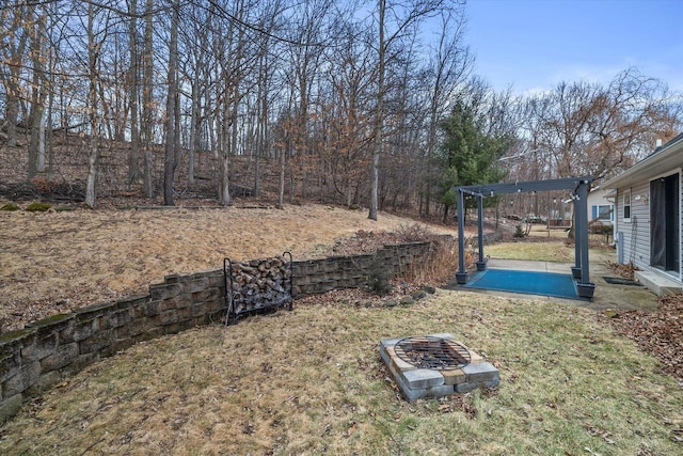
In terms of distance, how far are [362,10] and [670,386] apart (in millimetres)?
13819

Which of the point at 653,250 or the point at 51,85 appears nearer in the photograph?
the point at 51,85

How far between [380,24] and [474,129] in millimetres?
7839

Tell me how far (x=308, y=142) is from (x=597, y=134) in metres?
12.5

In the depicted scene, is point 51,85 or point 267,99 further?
point 267,99

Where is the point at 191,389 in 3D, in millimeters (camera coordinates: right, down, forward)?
(-1283, 1379, 2730)

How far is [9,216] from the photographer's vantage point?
572cm

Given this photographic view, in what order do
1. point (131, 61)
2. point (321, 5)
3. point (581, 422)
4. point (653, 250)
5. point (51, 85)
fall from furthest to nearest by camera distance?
point (321, 5) → point (131, 61) → point (653, 250) → point (51, 85) → point (581, 422)

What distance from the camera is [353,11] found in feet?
40.2

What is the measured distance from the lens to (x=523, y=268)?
324 inches

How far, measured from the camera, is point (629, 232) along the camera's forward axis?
8555 mm

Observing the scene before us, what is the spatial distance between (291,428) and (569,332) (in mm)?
3582

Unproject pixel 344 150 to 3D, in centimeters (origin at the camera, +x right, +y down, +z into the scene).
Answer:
(11, -322, 1320)

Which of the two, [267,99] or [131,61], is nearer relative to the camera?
[131,61]

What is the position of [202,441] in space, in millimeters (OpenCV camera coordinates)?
(-929, 1424, 2129)

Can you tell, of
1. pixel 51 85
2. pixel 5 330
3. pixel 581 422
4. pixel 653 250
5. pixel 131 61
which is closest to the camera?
pixel 581 422

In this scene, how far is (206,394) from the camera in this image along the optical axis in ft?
8.72

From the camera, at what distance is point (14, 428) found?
2.25 metres

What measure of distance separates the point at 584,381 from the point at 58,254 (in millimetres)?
6391

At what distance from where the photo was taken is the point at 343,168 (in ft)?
46.4

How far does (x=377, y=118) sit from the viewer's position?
1259 cm

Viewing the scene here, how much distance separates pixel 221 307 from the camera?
442cm

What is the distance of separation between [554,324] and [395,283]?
270cm
